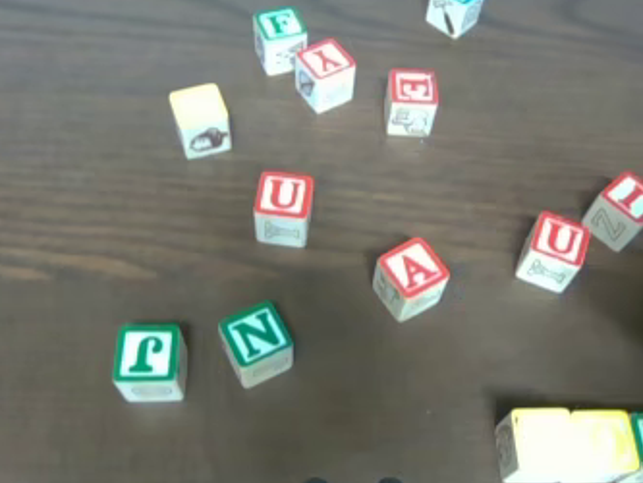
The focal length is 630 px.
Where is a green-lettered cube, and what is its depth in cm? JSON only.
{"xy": [151, 350], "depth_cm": 30.5}
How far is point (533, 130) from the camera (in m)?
0.434
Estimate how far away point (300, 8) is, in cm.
47.5
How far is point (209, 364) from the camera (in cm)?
33.6
